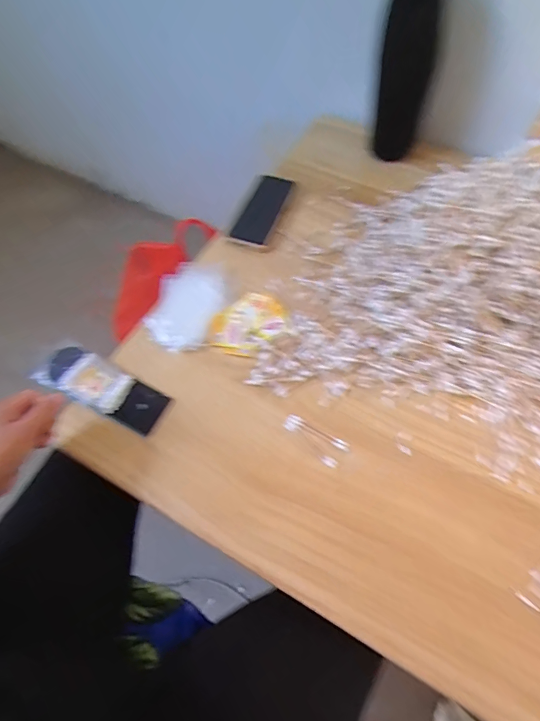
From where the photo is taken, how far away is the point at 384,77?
2.114 feet

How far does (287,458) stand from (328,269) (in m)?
0.30

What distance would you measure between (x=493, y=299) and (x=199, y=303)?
1.244 feet

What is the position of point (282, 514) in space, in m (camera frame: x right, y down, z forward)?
(0.014, 0.171, 0.451)

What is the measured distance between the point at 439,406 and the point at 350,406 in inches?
4.31

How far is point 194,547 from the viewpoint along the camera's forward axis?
33.63 inches

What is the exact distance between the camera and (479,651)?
0.37 meters

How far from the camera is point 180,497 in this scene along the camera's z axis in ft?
1.50

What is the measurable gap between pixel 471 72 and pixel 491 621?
789 mm

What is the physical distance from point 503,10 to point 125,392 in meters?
1.12

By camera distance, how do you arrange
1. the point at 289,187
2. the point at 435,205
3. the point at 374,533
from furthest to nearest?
the point at 289,187, the point at 435,205, the point at 374,533

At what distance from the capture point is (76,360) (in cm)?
52.9

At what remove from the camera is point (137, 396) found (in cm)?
51.3

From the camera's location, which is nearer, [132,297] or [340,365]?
[340,365]

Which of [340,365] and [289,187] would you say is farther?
[289,187]

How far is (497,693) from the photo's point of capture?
348mm

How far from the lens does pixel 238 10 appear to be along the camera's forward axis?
0.66 metres

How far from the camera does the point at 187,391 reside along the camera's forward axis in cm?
51.4

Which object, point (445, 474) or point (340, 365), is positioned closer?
point (445, 474)

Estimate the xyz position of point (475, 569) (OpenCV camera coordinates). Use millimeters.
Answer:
(211, 214, 414)

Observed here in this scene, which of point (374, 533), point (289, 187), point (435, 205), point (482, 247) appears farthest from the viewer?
point (289, 187)

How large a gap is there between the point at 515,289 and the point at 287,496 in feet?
1.22

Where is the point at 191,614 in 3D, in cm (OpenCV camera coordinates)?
(-9.2, 29.6, 47.1)
